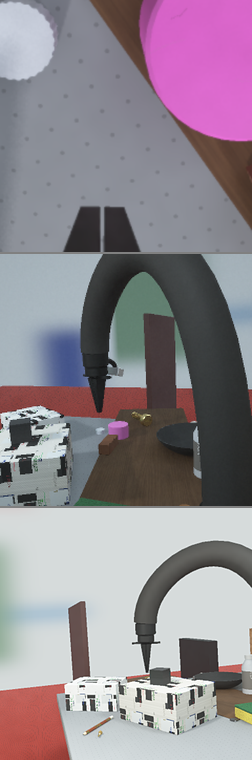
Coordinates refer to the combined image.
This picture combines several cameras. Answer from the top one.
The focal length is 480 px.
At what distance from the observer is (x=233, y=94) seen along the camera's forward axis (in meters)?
0.140

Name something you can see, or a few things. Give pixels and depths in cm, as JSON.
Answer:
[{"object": "cylinder", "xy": [245, 37], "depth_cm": 13.3}, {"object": "cap", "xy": [16, 38], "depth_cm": 16.0}]

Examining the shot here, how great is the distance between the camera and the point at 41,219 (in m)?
0.200

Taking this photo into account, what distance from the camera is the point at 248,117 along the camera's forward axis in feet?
0.468

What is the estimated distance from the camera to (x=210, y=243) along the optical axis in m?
0.206

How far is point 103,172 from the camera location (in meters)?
0.193

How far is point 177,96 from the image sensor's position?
0.458ft

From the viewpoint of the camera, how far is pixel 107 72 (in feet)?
0.580
